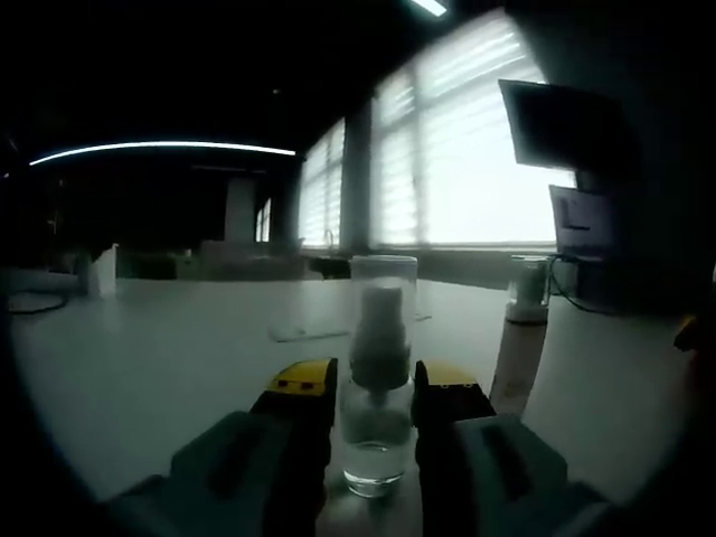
how much farther the point at column 481, row 163 is than the point at column 216, row 336 - 976 mm
the point at column 216, row 336 → the point at column 216, row 411 length - 179 mm
closer to viewer the point at column 518, row 99 vs the point at column 382, row 198 - the point at column 518, row 99
camera range to the point at column 531, row 370 - 115 mm
the point at column 382, row 198 ↔ the point at column 481, row 163 distance - 1054 mm
